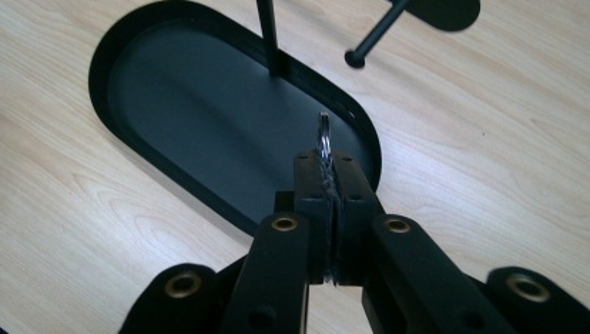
- Find the distance between the point at (124, 163) and the camera. Answer in mm.
- 304 mm.
- how far between the point at (298, 226) and the point at (435, 112)
Answer in mm.
- 282 mm.
- Determine whether the point at (298, 226) is positioned farther from the camera than the point at (107, 243).
- No.
